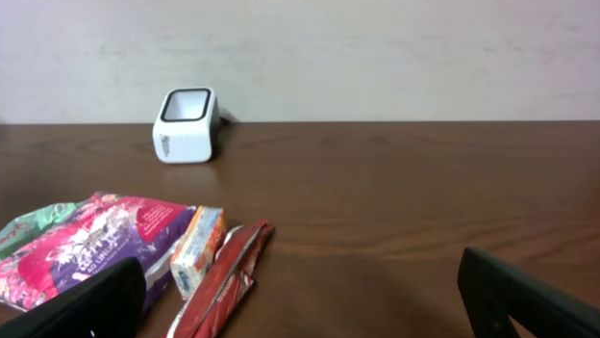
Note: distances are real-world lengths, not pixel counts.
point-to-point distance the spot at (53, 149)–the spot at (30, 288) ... 413 millimeters
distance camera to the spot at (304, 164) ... 470 millimeters
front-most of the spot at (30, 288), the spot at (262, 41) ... the spot at (30, 288)
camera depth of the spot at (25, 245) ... 284 millimeters
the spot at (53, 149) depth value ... 545 millimeters
